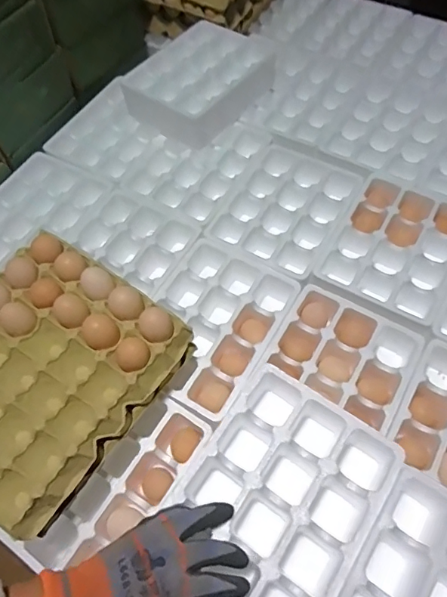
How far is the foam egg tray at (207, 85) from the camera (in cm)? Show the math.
Edge pixels: (149, 125), (255, 37)
Actual size ≈ 26.3 cm
Apparent size = √((255 - 149)² + (125 - 37)²) = 138 px
Focal length ≈ 450 px
Depth = focal length · actual size / apparent size = 450 · 26.3 / 138 = 85.8 cm
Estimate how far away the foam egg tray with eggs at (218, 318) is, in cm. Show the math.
Edge pixels: (254, 261), (172, 397)
Actual size ≈ 23.7 cm
Apparent size = √((254 - 172)² + (397 - 261)²) = 159 px
Depth = focal length · actual size / apparent size = 450 · 23.7 / 159 = 67.1 cm
